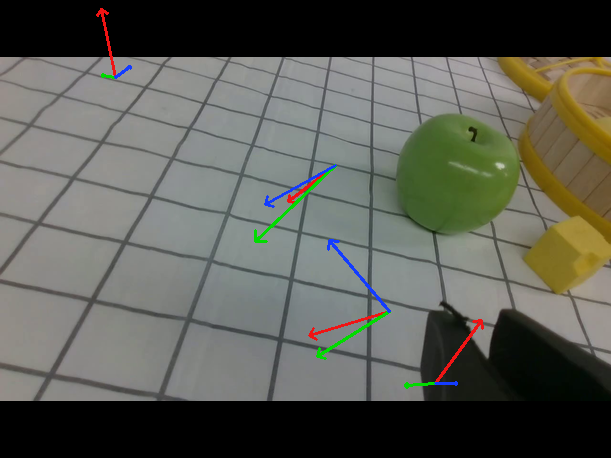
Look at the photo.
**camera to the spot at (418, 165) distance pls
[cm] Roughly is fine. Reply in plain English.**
The depth is 28 cm.

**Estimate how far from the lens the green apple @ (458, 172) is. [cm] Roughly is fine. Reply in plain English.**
Somewhere near 27 cm.

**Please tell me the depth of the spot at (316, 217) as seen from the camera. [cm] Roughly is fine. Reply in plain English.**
30 cm from the camera.

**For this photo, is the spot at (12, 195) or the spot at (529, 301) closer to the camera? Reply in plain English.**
Pretty sure it's the spot at (12, 195).

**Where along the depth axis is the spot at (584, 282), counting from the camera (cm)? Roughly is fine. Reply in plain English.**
Approximately 32 cm.

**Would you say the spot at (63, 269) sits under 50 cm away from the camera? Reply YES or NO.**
YES

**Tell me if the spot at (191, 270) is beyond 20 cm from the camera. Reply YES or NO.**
YES

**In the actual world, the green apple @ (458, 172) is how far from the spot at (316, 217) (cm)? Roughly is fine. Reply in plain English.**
10 cm

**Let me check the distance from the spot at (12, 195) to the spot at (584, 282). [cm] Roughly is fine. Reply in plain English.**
Around 39 cm, point to point.

